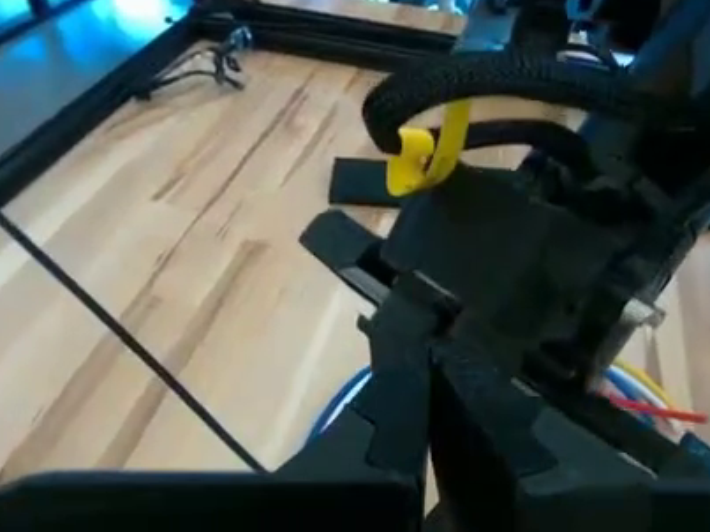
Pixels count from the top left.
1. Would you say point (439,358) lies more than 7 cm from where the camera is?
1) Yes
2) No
1
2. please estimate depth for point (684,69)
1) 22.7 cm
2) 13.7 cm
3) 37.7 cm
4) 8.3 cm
2
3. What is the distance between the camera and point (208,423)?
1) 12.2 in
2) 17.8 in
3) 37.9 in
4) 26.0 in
1
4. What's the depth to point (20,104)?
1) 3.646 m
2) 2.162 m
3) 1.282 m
2
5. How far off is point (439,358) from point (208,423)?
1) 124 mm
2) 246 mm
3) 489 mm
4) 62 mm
2
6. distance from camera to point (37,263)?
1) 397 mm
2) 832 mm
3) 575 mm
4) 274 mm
1
